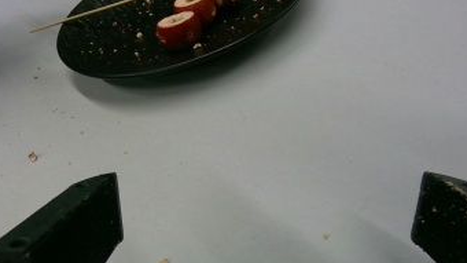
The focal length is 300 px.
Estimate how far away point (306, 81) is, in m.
0.177
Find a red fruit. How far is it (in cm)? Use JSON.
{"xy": [179, 28], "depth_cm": 19.5}
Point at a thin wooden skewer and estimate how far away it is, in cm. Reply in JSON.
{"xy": [72, 18], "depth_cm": 25.5}
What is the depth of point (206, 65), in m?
0.209
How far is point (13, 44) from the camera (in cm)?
30.9
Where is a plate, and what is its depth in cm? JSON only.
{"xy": [109, 46], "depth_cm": 22.8}
